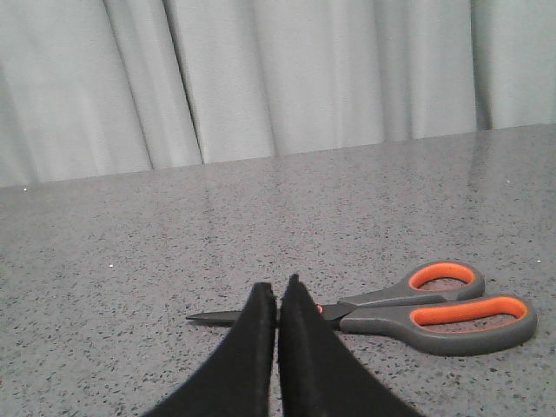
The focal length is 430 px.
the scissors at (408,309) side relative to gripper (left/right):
right
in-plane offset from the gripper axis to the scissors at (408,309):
right 0.077 metres and down 0.079 metres
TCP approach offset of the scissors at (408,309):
0.110 metres
